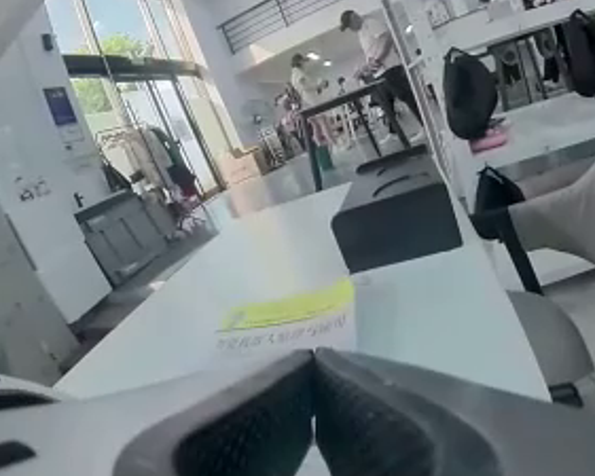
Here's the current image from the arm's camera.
Prompt: farther from camera: the point at (134,83) than the point at (363,290)?
Response: yes

Prompt: Depth reading at the point at (439,320)? Report lengths in m. Leave out the unit.
Response: 0.25

Prompt: I'm checking: the point at (77,269) further than 2 metres from the camera?
Response: yes

